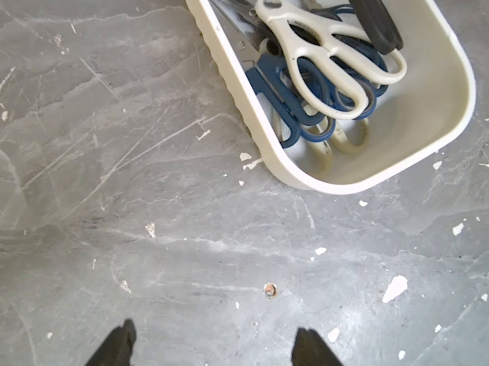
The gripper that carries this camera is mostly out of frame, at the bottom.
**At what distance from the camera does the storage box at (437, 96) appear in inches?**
~9.6 inches.

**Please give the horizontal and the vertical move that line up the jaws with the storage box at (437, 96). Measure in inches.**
Right 6.9 inches / up 0.9 inches.

